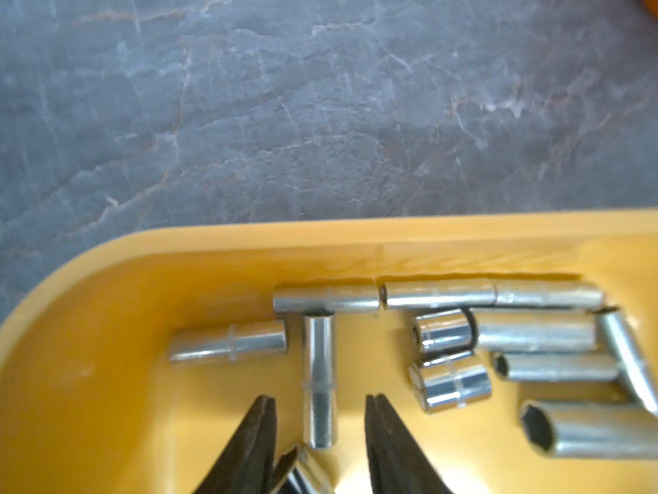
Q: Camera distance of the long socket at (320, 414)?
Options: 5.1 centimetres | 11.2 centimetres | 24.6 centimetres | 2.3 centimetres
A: 11.2 centimetres
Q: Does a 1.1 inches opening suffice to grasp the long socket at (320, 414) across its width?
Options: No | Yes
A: Yes
